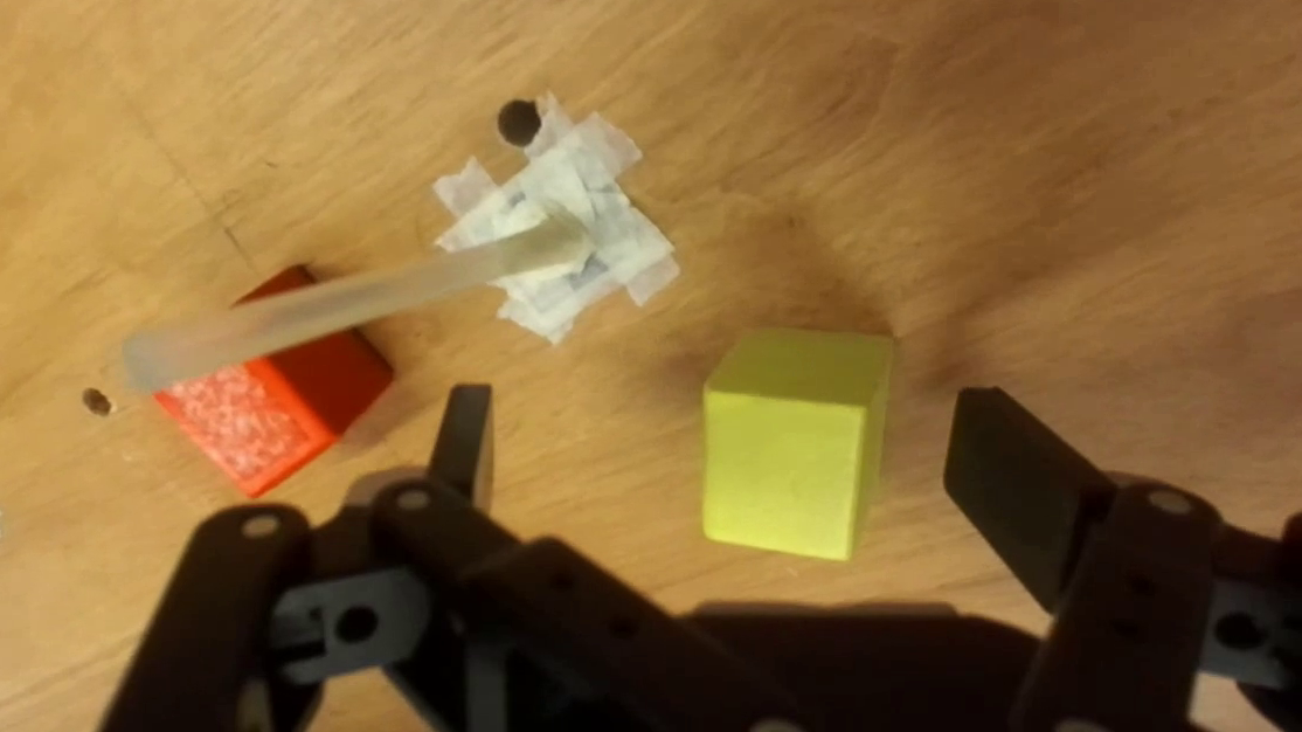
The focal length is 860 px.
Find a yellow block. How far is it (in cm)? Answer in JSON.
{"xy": [788, 457], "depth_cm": 15.2}
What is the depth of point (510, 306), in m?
0.193
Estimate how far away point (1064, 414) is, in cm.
16.5
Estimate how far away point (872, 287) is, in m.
0.165
